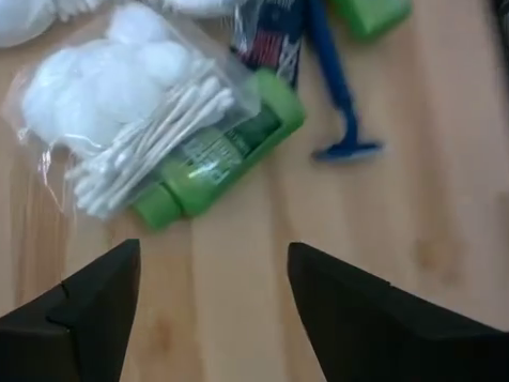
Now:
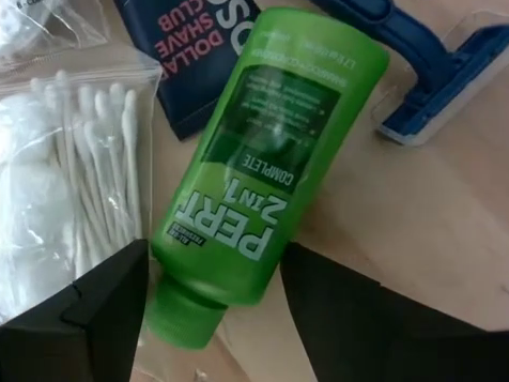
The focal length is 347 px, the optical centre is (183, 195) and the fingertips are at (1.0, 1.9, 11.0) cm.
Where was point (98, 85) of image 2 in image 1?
[219, 81]
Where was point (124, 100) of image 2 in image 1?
[223, 99]
